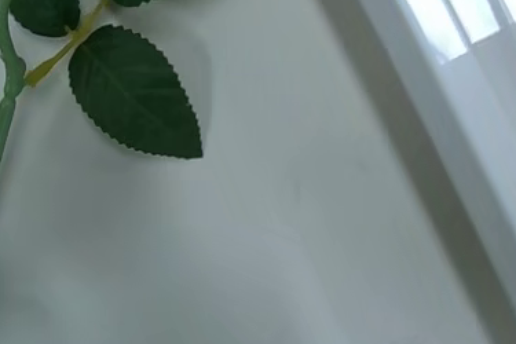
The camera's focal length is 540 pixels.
0.5 inches wide hole, the green leaf at 124,86 pass or not
no
Tell me how long the green leaf at 124,86 is, end to end. Answer in a sentence.
The object referred to as the green leaf at 124,86 is roughly 2.0 inches long.
What is the distance between the green leaf at 124,86 and the green stem at 17,70, measured point to point? Answer in a sentence.
Measured in 3D, the distance from the green leaf at 124,86 to the green stem at 17,70 is 1.6 inches.
